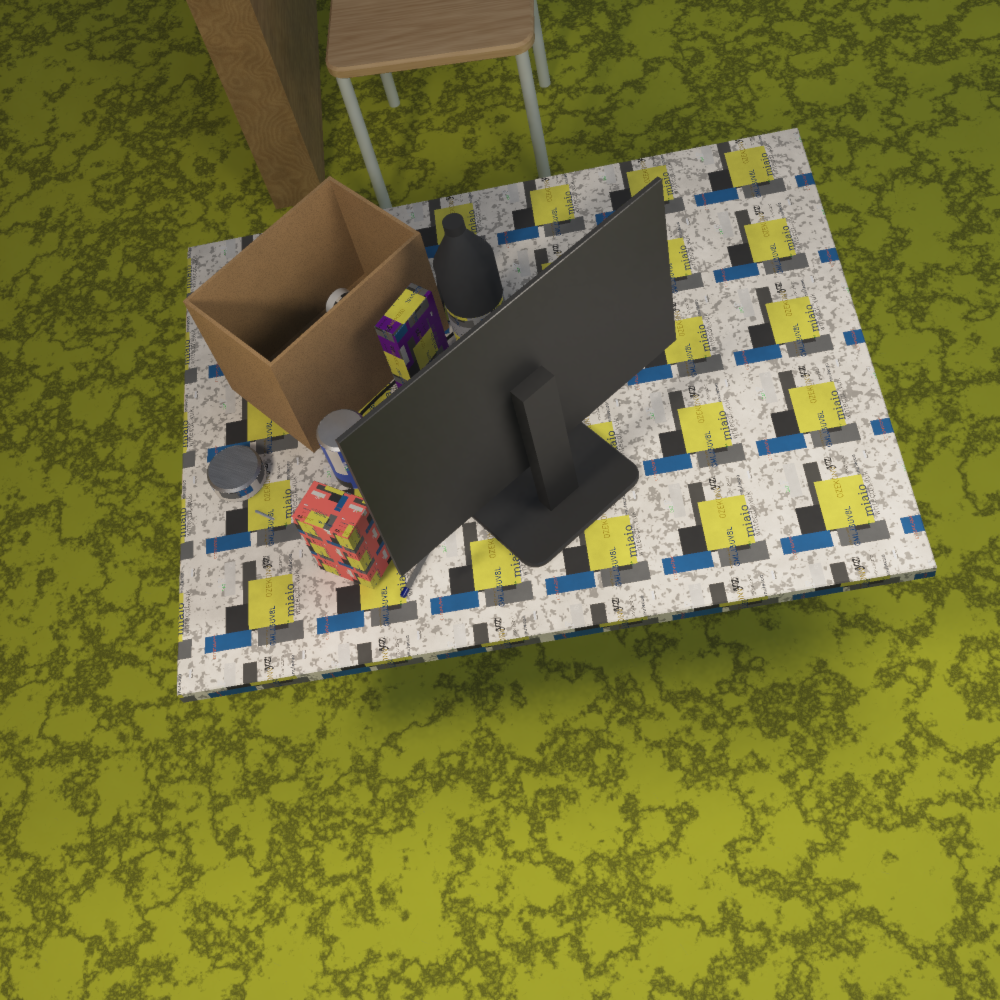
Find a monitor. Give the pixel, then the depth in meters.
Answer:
(523, 402), 1.731 meters

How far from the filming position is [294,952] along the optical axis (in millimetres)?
2360

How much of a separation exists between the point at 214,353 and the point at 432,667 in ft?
2.636

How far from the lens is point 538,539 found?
1.937 meters

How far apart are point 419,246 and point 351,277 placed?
0.267 m

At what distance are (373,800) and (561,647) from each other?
0.447m

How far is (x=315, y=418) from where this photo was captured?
2048mm

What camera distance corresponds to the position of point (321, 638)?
6.306 ft

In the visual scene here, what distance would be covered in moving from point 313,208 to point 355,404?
1.000 feet

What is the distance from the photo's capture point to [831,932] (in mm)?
2234

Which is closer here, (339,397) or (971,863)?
(339,397)

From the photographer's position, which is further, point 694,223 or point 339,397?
point 694,223

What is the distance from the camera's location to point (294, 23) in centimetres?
328.4

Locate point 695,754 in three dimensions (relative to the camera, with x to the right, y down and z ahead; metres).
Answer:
(0.346, 0.451, 2.427)

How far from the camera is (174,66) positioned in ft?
11.968

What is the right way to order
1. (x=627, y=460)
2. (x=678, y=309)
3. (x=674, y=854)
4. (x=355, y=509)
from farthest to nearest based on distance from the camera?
(x=674, y=854), (x=678, y=309), (x=627, y=460), (x=355, y=509)

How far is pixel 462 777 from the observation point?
8.124 ft

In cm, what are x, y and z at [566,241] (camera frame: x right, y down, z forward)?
(10.8, -42.1, 223.1)
